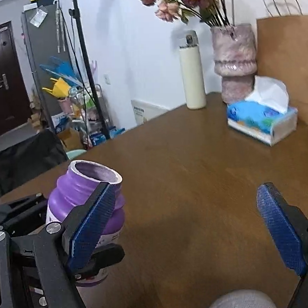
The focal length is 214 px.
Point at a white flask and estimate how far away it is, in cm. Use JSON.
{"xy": [192, 70], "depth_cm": 60.0}
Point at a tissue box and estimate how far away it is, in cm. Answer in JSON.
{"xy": [262, 118], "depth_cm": 40.8}
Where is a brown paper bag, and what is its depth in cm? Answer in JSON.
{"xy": [289, 60], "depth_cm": 46.6}
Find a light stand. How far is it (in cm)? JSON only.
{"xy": [78, 29], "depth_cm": 76.1}
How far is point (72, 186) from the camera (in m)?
0.12
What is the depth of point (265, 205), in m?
0.10
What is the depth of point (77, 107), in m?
1.78
